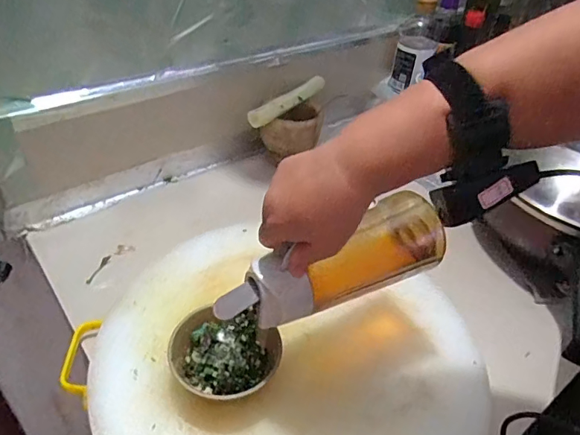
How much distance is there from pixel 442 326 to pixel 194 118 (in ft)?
1.629

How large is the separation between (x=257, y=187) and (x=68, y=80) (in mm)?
310

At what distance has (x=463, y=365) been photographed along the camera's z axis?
1.662ft

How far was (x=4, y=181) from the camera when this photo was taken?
0.609 metres

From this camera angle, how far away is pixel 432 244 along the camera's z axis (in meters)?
0.461

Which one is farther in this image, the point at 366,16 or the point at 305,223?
the point at 366,16

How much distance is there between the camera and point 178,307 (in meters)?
0.535

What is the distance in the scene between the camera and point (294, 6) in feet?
2.528

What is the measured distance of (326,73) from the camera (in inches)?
34.94

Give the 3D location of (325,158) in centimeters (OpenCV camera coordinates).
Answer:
(2.5, -4.1, 32.8)

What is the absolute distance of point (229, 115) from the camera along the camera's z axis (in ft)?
2.626

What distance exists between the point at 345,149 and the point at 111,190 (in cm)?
52.2

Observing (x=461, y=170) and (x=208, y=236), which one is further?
(x=208, y=236)

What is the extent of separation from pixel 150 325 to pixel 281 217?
0.832 feet

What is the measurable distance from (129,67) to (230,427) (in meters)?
0.490

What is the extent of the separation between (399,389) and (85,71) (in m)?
0.554

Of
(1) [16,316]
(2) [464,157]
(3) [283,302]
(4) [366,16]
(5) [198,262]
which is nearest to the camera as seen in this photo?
(2) [464,157]

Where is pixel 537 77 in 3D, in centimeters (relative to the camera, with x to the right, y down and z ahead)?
(15.0, -8.5, 28.4)

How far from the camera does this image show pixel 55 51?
590mm

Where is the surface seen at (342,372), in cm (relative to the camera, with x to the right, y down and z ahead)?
(5.4, 16.2, 48.9)

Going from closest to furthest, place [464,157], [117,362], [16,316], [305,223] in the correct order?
[464,157] → [305,223] → [117,362] → [16,316]

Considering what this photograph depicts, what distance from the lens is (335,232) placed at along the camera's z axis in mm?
345

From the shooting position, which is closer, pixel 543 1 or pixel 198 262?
pixel 198 262
